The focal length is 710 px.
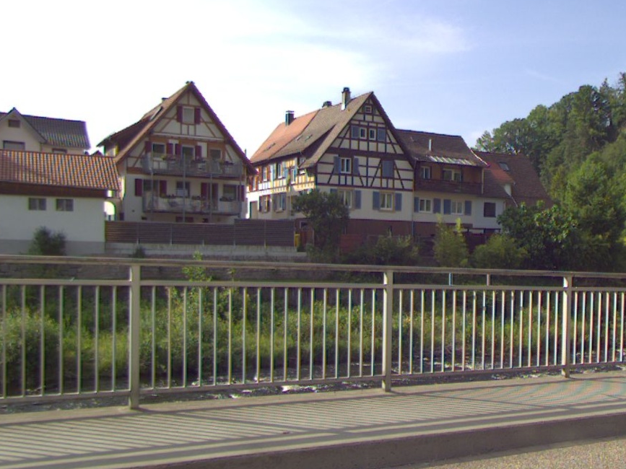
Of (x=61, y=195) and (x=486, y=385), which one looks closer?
(x=486, y=385)

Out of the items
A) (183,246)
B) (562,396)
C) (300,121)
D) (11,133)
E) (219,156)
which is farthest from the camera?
(11,133)

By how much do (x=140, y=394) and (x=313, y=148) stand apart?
5070cm

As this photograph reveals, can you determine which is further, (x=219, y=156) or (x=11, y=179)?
(x=219, y=156)

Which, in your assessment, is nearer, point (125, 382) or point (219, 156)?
point (125, 382)

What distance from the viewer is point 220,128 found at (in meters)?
56.4

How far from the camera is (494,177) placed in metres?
65.1

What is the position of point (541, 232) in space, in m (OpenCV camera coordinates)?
(18.73, -0.17, 56.31)

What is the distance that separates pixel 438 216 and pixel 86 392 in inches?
1887

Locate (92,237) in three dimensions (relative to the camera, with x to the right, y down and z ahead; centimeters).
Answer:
(-1383, 26, 4773)

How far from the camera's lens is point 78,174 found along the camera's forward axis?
47440 mm

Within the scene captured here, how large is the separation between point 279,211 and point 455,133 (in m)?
17.5

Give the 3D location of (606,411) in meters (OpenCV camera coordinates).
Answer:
(2.72, 1.58, 6.26)

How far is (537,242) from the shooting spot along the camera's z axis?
55704 mm

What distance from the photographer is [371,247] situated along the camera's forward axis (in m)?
51.5

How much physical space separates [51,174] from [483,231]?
32.1 metres

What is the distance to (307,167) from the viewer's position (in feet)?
185

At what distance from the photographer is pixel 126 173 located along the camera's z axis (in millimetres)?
53555

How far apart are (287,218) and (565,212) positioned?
24.1m

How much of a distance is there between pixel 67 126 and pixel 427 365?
237ft

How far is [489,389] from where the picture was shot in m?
7.08

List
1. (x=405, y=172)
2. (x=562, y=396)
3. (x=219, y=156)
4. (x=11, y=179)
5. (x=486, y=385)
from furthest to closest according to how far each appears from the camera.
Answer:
(x=405, y=172), (x=219, y=156), (x=11, y=179), (x=486, y=385), (x=562, y=396)

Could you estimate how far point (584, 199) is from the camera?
198 feet
